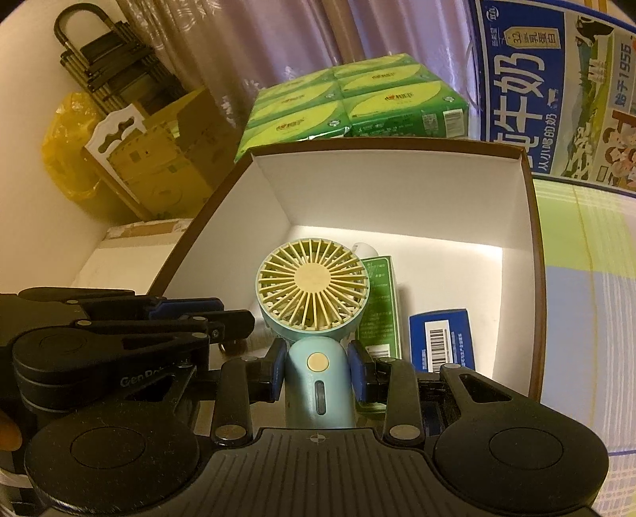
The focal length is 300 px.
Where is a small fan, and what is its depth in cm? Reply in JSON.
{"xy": [312, 284], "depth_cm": 14.4}
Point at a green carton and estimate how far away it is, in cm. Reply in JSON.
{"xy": [431, 108], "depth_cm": 25.4}
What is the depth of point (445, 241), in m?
0.275
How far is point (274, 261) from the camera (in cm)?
15.4
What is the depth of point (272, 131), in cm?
31.5
